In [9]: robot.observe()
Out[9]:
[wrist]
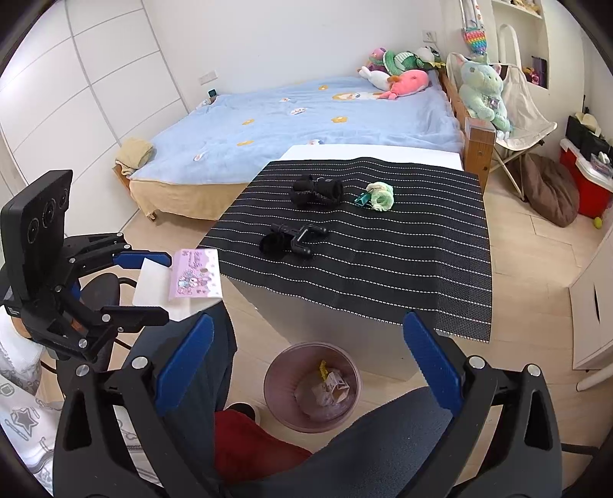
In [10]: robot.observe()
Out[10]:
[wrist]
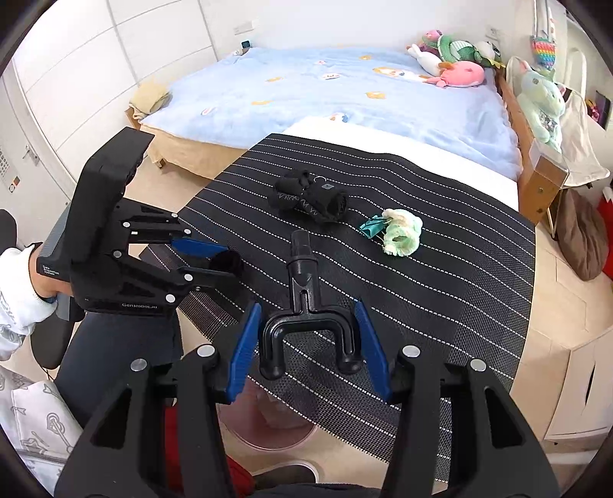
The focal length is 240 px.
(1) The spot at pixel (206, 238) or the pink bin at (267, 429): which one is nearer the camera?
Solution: The spot at pixel (206, 238), by the look of it.
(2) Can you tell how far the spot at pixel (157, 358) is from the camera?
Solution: Maybe 0.250 m.
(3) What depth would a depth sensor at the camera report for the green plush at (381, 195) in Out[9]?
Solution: Close to 0.304 m.
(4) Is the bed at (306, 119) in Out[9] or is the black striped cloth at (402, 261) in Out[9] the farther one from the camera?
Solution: It would be the bed.
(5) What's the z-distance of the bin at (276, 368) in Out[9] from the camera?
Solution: 0.495 m or so.
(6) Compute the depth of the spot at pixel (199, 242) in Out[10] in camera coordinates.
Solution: Depth: 0.207 m.
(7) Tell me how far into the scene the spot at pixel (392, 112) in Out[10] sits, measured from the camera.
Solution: 0.480 m or so.
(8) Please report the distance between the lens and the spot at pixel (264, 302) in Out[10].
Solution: 0.199 m.
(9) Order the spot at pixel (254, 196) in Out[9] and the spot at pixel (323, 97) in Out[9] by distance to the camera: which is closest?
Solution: The spot at pixel (254, 196) in Out[9] sits closer.
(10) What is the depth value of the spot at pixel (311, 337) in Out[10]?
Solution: 0.176 m, roughly.
